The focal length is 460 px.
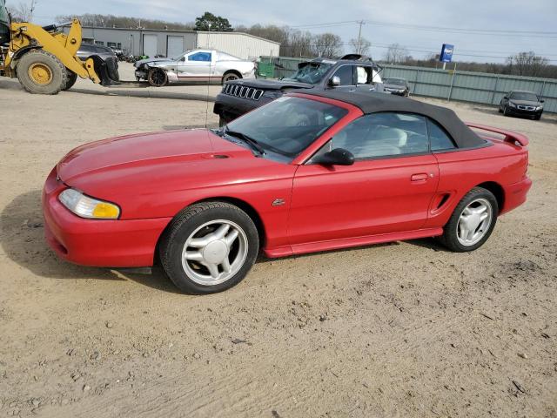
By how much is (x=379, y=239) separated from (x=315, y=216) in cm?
72

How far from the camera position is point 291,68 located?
127 ft

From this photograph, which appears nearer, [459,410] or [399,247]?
[459,410]

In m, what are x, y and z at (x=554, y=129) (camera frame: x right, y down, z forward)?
(11.41, -3.29, 18.95)

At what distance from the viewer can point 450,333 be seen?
10.2 feet

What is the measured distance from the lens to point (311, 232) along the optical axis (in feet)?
11.7

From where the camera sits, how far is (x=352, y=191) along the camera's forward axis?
11.8 feet

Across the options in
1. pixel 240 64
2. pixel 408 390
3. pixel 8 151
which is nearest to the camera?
pixel 408 390

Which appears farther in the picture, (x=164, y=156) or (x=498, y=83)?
(x=498, y=83)

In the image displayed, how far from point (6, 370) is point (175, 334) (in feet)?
2.92

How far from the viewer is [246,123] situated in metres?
4.38

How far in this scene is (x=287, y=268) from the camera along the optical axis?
3820 mm

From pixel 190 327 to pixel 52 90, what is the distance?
13.7 m

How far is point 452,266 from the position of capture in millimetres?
4137

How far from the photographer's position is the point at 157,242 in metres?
3.07

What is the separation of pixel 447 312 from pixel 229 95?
6.48 metres

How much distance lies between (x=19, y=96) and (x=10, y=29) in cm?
243

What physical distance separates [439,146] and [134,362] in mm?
3098

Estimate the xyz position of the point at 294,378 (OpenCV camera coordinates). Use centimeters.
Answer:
(9, 94, 254)

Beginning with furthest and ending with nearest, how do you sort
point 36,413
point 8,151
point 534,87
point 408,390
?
point 534,87, point 8,151, point 408,390, point 36,413

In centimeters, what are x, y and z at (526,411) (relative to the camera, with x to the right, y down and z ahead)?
(132, 108, 244)

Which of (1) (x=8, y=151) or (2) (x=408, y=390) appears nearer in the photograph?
(2) (x=408, y=390)

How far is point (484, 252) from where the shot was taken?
14.8 feet
